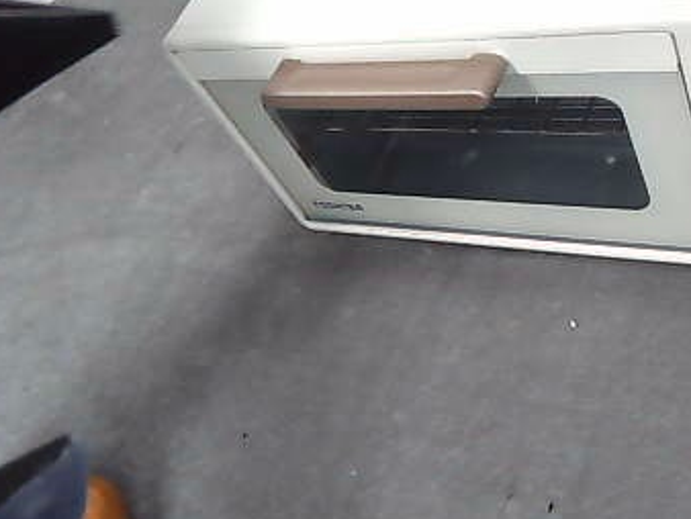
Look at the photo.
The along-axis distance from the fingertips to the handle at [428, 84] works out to 32.5 cm.
